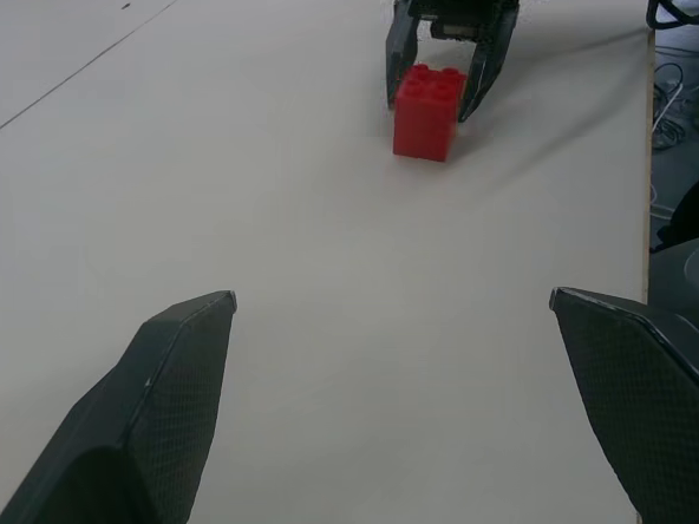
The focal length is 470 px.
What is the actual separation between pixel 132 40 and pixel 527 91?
308 mm

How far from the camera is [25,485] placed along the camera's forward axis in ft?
0.176

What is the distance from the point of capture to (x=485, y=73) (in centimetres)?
25.9

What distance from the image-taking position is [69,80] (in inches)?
13.44

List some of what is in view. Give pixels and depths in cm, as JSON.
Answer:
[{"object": "red cube", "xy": [426, 110], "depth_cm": 23.8}]

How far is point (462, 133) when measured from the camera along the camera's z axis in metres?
0.262

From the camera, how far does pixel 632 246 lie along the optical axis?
8.11 inches

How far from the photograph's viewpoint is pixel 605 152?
245 millimetres

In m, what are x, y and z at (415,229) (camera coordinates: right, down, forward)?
(0.030, -0.015, 0.219)

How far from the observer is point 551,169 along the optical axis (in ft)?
0.783

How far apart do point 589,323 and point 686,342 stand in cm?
1.7

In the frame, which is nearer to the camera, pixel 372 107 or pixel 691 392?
pixel 691 392

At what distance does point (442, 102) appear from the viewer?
0.771 feet

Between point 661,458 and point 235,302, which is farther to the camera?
point 235,302

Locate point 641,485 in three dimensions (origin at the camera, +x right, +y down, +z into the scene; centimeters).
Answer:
(4.6, 3.5, 7.2)

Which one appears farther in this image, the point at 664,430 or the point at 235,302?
the point at 235,302

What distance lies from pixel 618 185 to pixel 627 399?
18.7 centimetres

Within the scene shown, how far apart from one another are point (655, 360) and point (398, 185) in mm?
180
